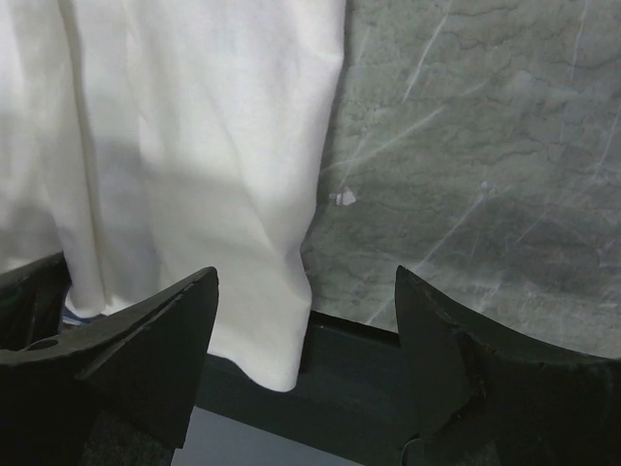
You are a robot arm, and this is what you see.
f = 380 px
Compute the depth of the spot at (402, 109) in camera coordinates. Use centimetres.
15.0 centimetres
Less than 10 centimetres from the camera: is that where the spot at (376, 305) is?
Nope
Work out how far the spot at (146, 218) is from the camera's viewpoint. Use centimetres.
21.9 centimetres
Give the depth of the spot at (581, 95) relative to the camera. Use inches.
5.1 inches
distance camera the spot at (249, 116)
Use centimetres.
16.2 centimetres
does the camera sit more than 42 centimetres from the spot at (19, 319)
Nope
